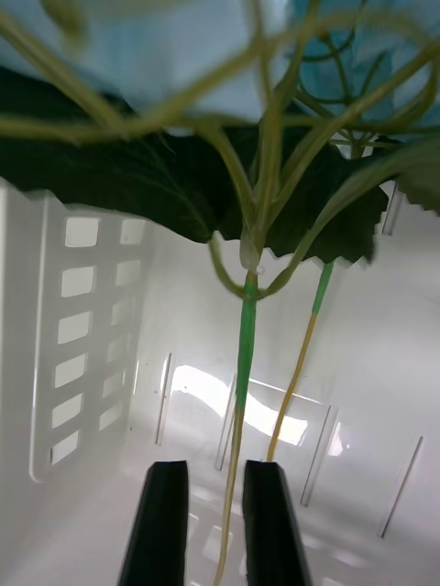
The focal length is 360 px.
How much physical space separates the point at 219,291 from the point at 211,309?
14mm

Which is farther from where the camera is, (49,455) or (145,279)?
(145,279)

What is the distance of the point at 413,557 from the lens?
0.714 feet

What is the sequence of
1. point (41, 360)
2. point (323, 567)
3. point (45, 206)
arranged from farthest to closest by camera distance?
point (323, 567) > point (41, 360) > point (45, 206)

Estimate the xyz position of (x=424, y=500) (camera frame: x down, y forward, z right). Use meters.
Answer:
(0.123, 0.210, 0.122)

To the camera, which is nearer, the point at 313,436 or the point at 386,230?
the point at 386,230

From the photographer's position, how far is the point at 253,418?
0.782 feet

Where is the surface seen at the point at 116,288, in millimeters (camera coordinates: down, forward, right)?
(-3, 225, -63)

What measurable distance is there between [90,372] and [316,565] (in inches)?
7.60

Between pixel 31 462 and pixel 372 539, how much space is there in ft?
0.692

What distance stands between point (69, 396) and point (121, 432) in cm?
7.9

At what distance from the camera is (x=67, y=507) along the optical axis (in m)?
0.235

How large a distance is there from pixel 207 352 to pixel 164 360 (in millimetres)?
34

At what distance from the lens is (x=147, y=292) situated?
0.817 feet

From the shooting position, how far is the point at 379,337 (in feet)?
0.665

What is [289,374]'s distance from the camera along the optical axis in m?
0.225

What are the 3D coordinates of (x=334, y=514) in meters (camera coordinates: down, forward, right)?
(0.143, 0.230, 0.075)

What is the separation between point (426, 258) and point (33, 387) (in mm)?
215

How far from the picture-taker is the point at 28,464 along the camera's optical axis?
19.3 cm

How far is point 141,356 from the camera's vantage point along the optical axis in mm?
261

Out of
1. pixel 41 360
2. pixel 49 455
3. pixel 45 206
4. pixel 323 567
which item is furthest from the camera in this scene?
pixel 323 567

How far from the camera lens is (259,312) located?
0.225 meters

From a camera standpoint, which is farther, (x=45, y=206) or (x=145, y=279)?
(x=145, y=279)
